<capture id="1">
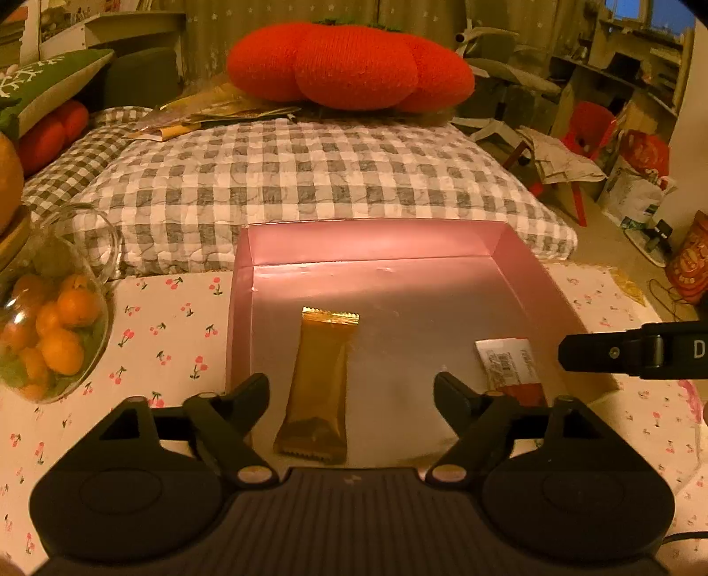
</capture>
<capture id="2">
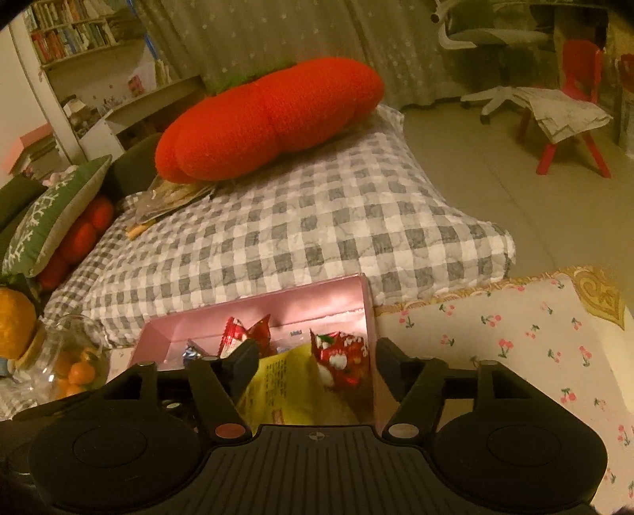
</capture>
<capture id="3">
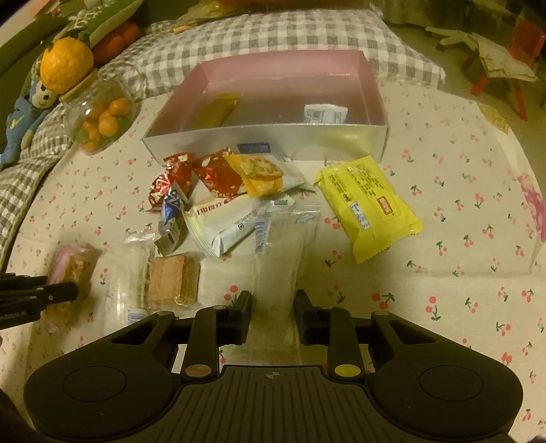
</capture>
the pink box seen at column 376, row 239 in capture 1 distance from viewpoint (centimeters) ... 29
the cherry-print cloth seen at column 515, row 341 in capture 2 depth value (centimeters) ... 19
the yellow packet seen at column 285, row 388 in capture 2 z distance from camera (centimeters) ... 18
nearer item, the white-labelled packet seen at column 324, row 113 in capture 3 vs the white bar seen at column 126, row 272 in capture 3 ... white bar
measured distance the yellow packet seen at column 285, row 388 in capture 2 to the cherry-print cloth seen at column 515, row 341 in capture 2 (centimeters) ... 18
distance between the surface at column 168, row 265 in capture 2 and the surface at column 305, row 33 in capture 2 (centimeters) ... 171
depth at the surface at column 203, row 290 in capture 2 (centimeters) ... 30
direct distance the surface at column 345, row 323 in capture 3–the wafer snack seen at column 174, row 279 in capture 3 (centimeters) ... 14
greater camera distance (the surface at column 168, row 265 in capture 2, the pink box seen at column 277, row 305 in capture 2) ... surface at column 168, row 265 in capture 2
